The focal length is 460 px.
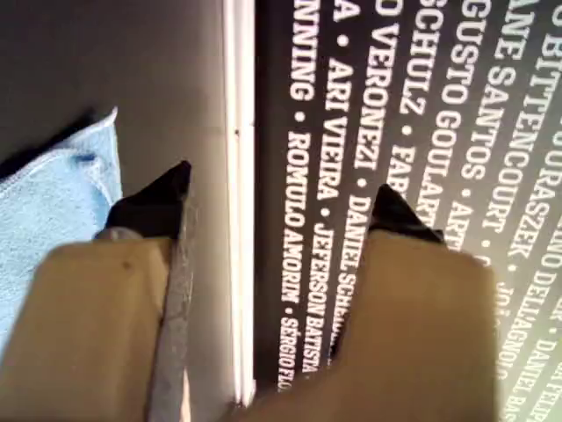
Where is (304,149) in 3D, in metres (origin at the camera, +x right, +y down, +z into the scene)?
(0.056, -0.087, 0.587)

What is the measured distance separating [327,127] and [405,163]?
0.350 ft

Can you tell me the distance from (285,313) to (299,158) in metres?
0.30

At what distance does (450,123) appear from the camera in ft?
1.75

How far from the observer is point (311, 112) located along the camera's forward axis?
55.6cm

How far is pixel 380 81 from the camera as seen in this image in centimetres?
52.1

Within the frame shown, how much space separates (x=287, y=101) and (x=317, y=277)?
0.29 m

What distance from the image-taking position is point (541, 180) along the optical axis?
55.5 cm

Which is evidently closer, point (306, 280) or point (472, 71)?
point (472, 71)

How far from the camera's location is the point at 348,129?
1.843ft

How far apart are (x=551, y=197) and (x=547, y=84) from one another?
148 mm

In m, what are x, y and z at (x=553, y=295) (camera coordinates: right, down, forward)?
(0.420, 0.111, 0.657)

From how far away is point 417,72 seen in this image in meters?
0.51

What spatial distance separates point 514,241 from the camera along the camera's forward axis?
2.011ft

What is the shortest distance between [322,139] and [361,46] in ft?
0.39

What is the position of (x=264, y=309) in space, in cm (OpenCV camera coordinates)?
(0.8, 15.5, 78.0)

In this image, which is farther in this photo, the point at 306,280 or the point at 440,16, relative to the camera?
the point at 306,280

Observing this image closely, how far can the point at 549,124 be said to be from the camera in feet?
1.69

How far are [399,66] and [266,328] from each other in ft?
1.61

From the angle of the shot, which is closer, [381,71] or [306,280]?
[381,71]

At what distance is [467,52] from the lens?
486 millimetres
